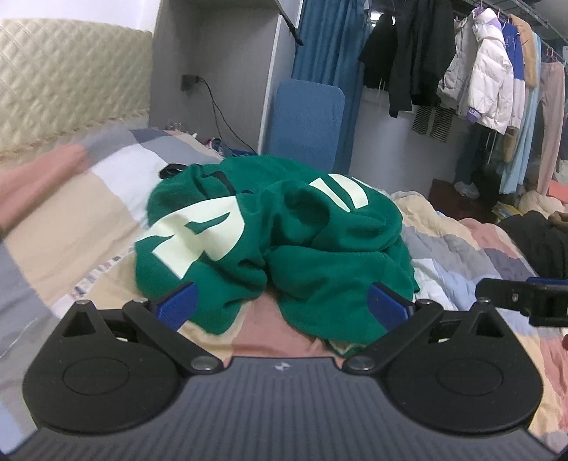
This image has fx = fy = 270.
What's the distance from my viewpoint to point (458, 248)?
644 millimetres
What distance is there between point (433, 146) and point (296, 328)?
2412 millimetres
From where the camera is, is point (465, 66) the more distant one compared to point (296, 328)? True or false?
true
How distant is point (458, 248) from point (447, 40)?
1193 millimetres
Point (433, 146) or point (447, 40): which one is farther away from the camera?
point (433, 146)
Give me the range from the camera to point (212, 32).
1214 millimetres
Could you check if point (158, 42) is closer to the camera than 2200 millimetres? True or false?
true
